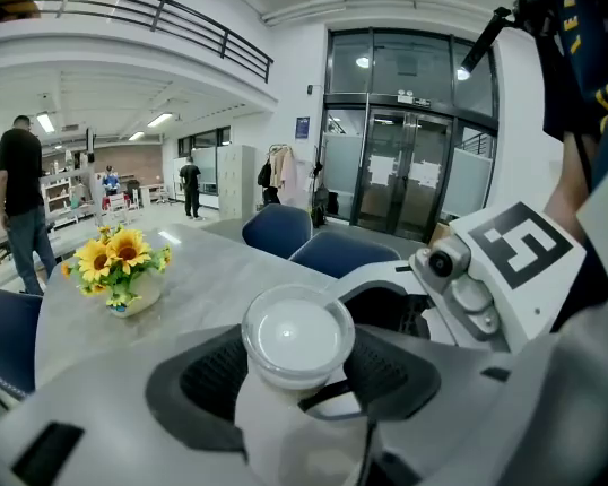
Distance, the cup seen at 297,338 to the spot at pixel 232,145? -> About 14.1 ft
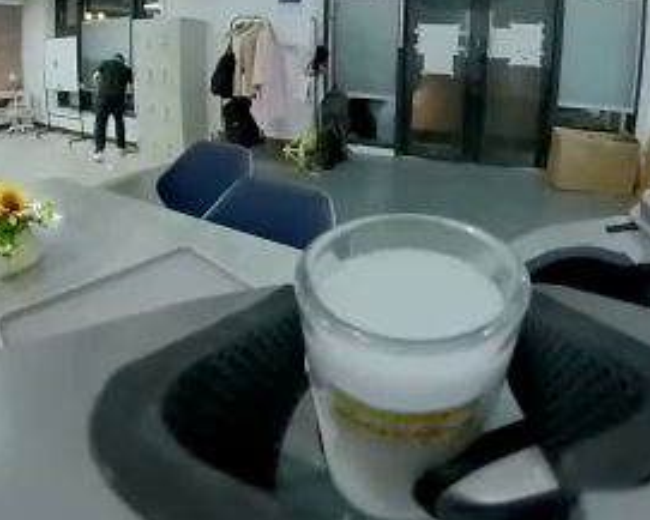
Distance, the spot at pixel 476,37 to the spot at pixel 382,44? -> About 3.4 ft
